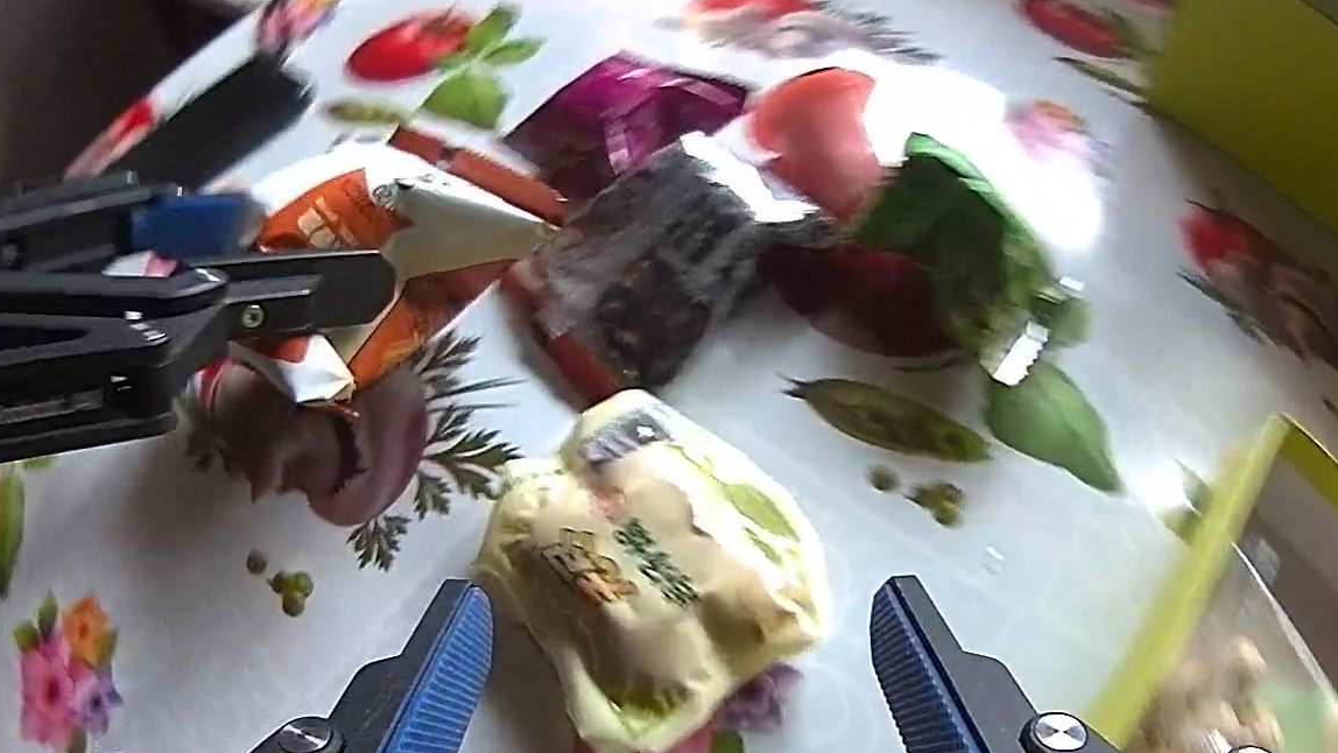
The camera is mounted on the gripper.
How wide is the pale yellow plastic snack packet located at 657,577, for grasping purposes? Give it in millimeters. 63 millimeters.
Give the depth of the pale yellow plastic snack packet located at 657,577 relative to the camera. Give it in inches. 5.6 inches.
